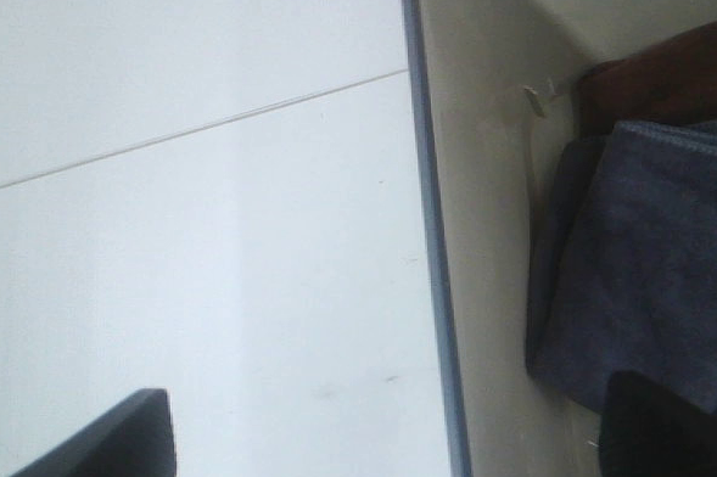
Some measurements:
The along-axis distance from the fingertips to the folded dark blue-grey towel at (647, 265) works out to 22.1 centimeters.
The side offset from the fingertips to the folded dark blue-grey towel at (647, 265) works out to 15.7 centimeters to the right.
